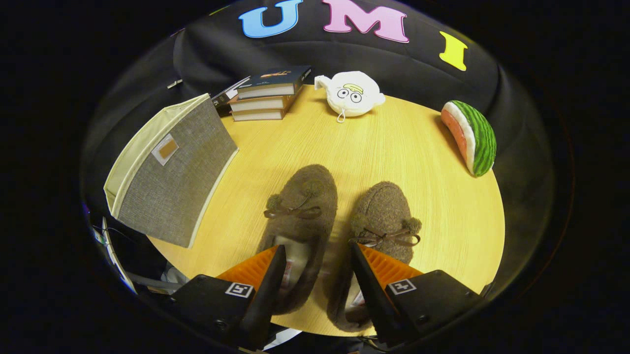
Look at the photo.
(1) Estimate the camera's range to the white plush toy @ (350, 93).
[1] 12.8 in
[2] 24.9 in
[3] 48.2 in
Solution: 1
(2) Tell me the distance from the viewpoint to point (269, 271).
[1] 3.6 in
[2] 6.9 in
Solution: 1
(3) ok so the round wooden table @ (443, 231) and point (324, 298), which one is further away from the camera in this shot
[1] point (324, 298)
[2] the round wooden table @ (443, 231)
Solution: 2
